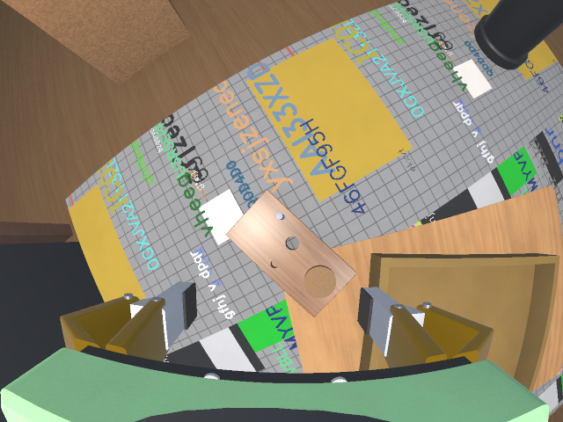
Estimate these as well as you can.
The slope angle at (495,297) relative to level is 0 deg.
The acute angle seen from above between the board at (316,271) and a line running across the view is 43 deg.
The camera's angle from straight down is 7 deg.
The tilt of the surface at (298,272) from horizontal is 0 deg.
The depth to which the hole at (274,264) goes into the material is 1.0 centimetres.
